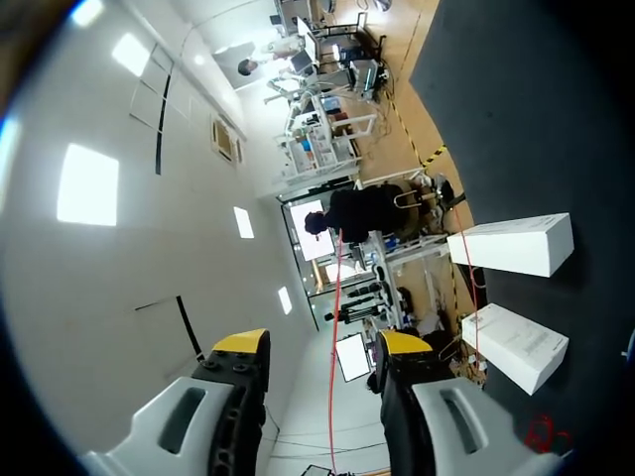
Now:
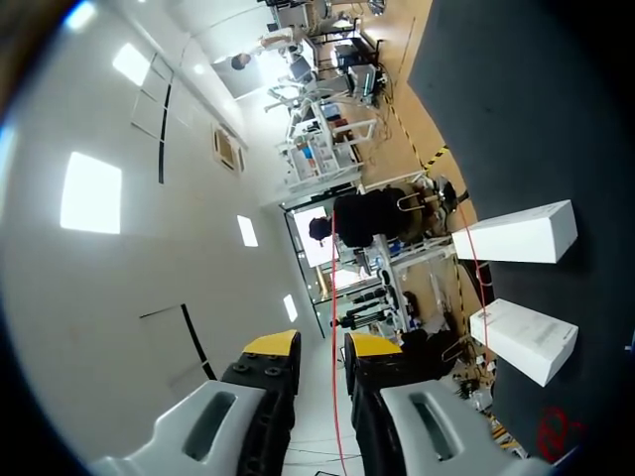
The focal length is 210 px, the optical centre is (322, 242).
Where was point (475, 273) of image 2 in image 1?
[469, 274]
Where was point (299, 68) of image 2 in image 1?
[300, 61]
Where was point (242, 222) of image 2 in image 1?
[239, 214]
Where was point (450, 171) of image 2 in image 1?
[449, 170]
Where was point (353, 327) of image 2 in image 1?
[347, 321]
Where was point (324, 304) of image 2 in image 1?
[319, 297]
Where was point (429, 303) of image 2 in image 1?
[423, 301]
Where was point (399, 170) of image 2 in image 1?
[397, 165]
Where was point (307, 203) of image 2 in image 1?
[304, 196]
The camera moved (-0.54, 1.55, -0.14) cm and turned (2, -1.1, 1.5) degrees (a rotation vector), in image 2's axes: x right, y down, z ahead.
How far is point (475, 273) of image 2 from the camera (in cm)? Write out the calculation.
In image 1: (469, 274)
Lens distortion: too large to triangulate
Estimated depth ≈ 69.7 cm
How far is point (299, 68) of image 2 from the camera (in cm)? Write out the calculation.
In image 1: (300, 61)
Lens distortion: too large to triangulate
Estimated depth ≈ 164.4 cm
